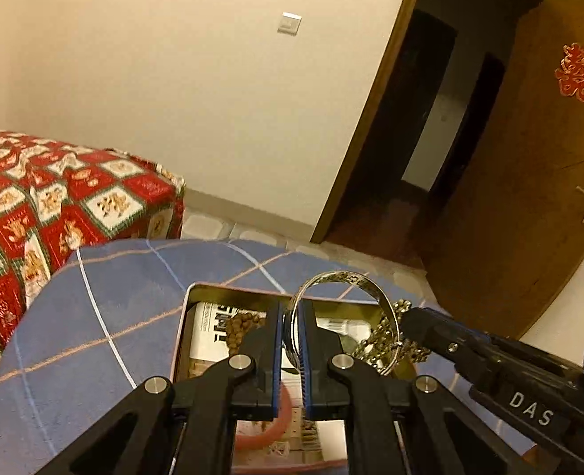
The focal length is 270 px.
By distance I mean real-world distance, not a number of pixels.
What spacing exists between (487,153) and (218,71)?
1521 mm

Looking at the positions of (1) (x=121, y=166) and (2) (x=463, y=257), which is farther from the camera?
(2) (x=463, y=257)

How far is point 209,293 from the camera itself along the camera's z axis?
0.756 ft

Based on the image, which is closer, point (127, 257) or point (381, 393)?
point (381, 393)

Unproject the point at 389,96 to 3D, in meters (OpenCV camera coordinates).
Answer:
(1.020, -1.469, 2.455)

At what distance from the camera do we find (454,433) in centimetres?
4.9

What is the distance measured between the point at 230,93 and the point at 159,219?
938 millimetres

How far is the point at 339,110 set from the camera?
1.149 m

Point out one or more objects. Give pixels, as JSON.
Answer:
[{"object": "silver bangle", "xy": [348, 278]}]

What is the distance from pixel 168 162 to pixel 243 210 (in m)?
0.487

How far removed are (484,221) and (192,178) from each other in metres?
1.596

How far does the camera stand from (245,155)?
129.1 cm

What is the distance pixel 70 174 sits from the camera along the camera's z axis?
0.338 m

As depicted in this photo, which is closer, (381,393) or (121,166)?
(381,393)

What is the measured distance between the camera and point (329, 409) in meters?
0.064

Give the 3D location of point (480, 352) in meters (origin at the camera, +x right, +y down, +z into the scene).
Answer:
(0.082, 0.050, 0.090)

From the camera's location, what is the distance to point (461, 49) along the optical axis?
2.031 metres

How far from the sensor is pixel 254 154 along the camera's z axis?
1286 millimetres
